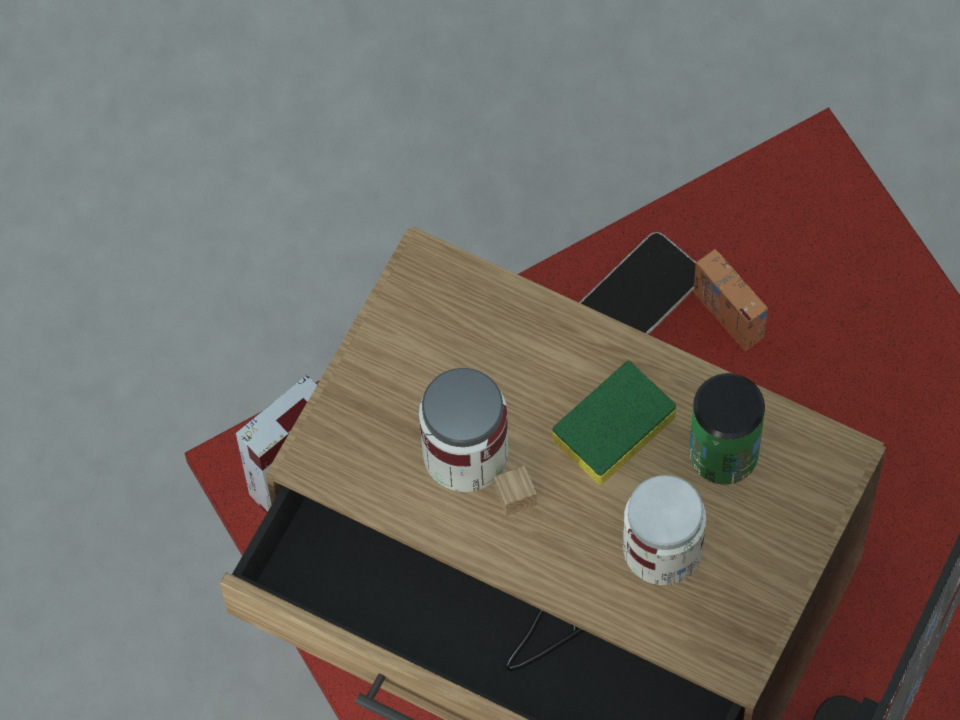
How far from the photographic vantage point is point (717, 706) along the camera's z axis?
3432 millimetres

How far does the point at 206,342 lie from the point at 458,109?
0.448 m

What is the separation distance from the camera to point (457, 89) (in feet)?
15.161

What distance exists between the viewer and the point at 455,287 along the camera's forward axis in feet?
11.498

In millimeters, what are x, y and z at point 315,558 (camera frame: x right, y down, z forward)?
(-159, 192, 3499)

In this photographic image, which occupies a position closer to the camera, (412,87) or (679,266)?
(679,266)

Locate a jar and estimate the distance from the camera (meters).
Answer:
(464, 430), 3.312 meters

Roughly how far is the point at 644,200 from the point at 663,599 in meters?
1.254

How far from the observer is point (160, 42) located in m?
4.657

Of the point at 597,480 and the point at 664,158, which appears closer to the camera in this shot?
the point at 597,480

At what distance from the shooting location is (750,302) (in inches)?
147.27

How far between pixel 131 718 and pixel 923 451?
3.551 ft

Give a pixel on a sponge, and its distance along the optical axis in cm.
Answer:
[614, 422], 341.2 cm

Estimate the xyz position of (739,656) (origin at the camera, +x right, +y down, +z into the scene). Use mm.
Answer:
(241, 275, 3350)

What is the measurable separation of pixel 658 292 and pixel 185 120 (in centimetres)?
99.8

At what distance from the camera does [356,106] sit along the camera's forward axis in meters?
4.615

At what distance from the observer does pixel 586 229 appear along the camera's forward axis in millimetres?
4539

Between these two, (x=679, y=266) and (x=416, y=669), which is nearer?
(x=416, y=669)

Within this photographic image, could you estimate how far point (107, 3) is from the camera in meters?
4.682
